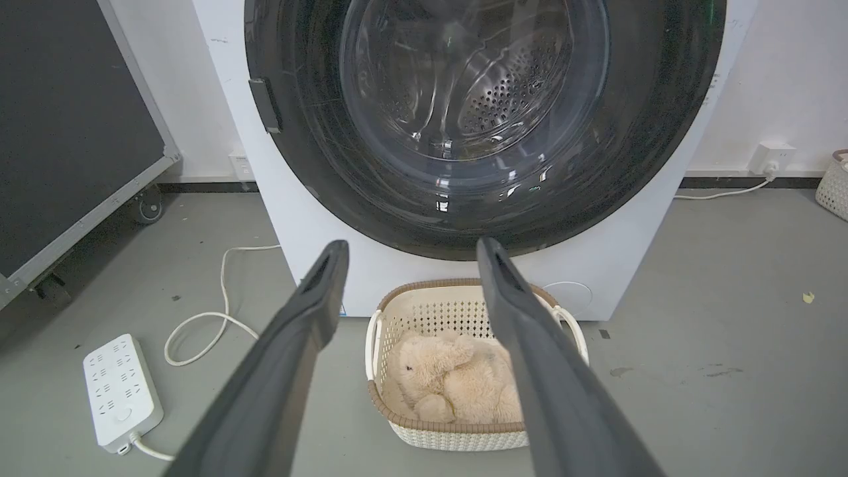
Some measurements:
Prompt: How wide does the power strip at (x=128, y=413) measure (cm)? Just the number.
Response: 11

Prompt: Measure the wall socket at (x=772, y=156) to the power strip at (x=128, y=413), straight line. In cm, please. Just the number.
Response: 170

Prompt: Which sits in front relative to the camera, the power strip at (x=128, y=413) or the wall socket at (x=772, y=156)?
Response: power strip

